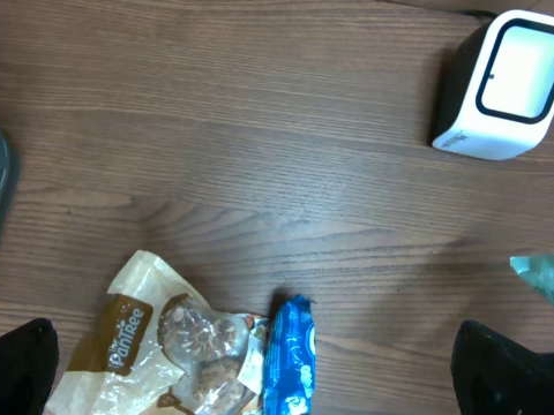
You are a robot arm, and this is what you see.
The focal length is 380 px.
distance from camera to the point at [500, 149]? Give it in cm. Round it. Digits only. 39
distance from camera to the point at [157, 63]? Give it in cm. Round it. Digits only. 39
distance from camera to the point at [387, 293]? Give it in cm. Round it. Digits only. 41
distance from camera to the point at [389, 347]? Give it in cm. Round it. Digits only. 41
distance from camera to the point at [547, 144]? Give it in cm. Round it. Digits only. 44
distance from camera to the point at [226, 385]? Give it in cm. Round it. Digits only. 34
